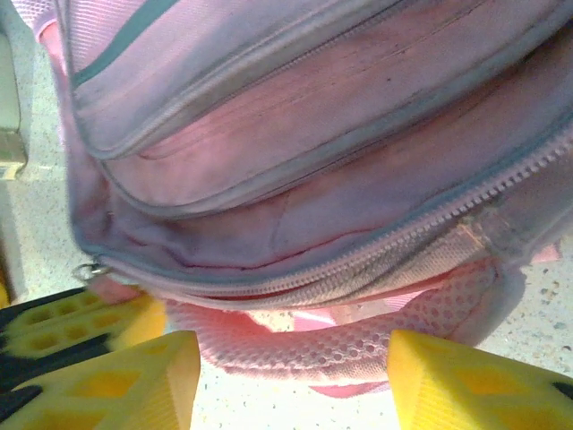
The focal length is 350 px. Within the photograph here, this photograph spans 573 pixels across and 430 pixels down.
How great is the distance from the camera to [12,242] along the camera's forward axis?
1.406ft

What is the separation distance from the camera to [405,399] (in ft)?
0.268

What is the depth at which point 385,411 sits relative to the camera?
0.170 metres

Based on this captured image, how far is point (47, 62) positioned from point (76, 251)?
0.191 metres

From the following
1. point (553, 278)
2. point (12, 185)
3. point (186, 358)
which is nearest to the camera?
point (186, 358)

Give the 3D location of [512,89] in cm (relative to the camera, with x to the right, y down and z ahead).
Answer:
(6.5, -3.8, 10.1)

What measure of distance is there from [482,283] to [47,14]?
28.9cm

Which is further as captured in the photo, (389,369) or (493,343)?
(493,343)

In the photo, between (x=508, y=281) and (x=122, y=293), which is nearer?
(x=508, y=281)

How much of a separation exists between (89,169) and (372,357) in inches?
6.76

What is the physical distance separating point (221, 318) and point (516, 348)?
117 millimetres

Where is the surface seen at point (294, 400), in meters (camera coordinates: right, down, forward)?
(0.004, 0.105, 0.200)

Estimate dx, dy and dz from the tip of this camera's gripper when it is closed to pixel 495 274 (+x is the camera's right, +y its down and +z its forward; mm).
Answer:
(56, -19, 3)

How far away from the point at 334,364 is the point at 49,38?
0.266m

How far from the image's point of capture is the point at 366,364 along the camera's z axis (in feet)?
0.331

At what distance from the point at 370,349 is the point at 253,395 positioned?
0.144 metres

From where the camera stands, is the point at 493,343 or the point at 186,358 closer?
the point at 186,358

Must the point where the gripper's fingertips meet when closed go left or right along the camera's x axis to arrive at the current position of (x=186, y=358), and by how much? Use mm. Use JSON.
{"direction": "left", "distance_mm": 26}

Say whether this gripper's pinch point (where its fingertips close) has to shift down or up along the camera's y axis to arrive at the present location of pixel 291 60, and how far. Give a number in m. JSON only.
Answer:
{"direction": "up", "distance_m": 0.088}

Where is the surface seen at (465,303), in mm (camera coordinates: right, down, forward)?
(49, 23, 95)

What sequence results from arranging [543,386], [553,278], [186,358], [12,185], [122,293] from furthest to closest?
[12,185] > [122,293] > [553,278] > [186,358] > [543,386]

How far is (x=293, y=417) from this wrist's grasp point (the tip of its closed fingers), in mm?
135

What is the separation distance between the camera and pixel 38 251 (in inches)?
15.27

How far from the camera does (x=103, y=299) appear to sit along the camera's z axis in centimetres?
16.6

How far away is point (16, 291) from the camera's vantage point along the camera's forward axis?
16.89 inches

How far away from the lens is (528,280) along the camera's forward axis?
0.134 metres

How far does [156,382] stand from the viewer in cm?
6.8
